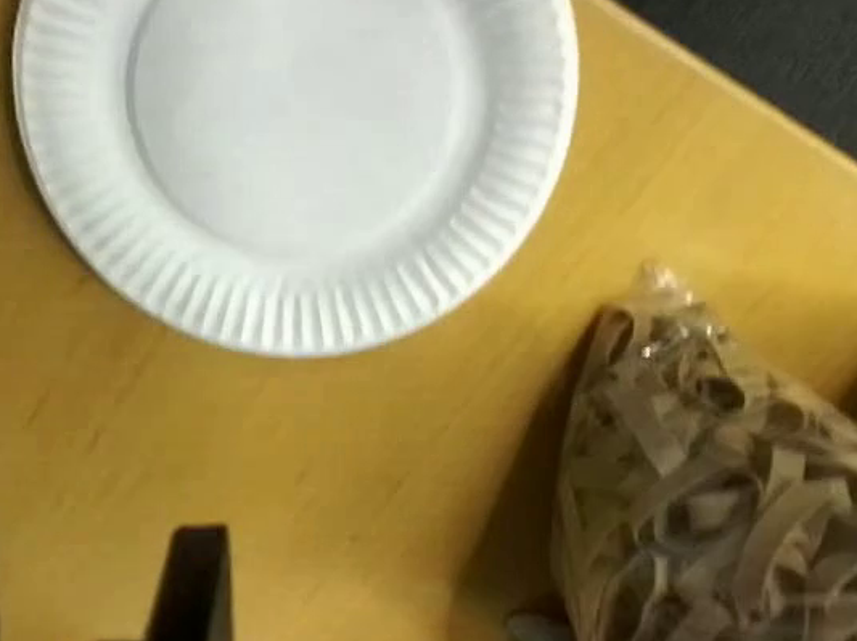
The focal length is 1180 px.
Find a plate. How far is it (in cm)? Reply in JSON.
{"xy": [299, 18], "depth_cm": 48.5}
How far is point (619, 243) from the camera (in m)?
0.533
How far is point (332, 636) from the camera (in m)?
0.635
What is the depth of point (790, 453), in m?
0.452
